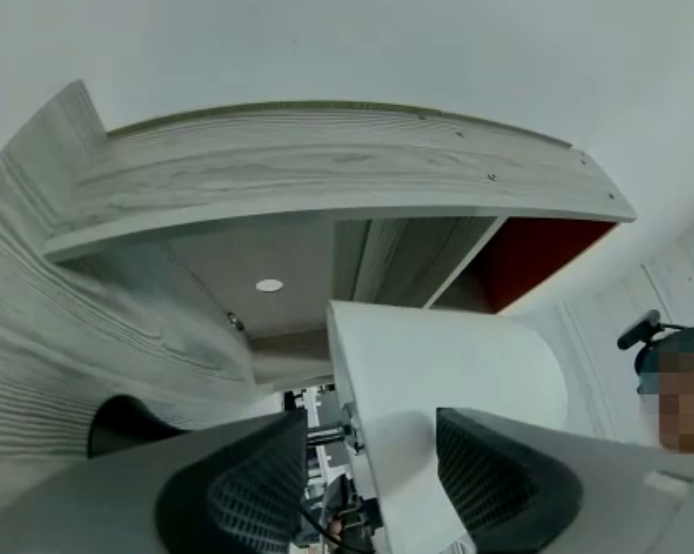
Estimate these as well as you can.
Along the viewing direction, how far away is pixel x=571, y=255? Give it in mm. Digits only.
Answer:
276
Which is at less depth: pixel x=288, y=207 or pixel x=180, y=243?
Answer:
pixel x=288, y=207
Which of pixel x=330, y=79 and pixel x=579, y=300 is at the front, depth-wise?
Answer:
pixel x=330, y=79
